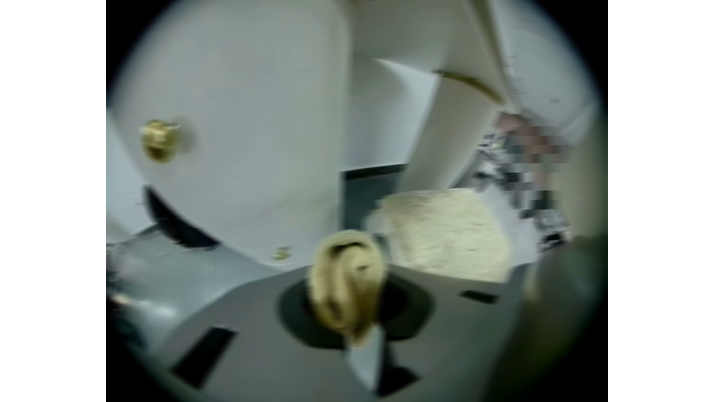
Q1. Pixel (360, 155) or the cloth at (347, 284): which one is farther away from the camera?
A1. Pixel (360, 155) lies farther out.

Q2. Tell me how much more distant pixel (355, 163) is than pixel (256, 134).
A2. Around 70.0 cm deeper.

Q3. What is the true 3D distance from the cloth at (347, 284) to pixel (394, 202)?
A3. My estimate is 18.5 cm.

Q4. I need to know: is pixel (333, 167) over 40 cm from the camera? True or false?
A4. False.

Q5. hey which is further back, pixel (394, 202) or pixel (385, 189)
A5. It would be pixel (385, 189).

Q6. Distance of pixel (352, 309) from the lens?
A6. Close to 6.3 cm.

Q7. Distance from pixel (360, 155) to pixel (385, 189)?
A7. It's about 29.1 cm.

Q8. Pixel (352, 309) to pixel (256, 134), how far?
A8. Best guess: 14.0 cm.

